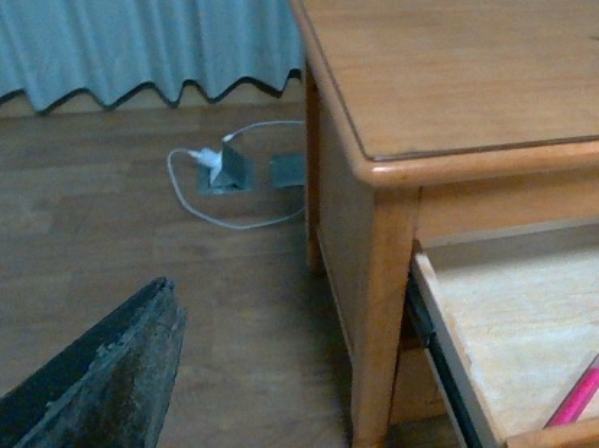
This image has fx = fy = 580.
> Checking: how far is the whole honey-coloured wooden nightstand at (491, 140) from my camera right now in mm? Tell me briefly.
Maybe 460 mm.
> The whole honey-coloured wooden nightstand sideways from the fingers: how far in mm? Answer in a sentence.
That's 101 mm right.
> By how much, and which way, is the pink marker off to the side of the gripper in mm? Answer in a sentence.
That's 170 mm right.
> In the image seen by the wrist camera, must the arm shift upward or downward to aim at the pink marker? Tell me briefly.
Down, in its own frame.
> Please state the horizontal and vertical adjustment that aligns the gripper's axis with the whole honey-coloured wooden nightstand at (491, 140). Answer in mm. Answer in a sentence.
Shift 101 mm right and 129 mm down.
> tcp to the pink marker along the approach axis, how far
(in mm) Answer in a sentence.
It's 239 mm.
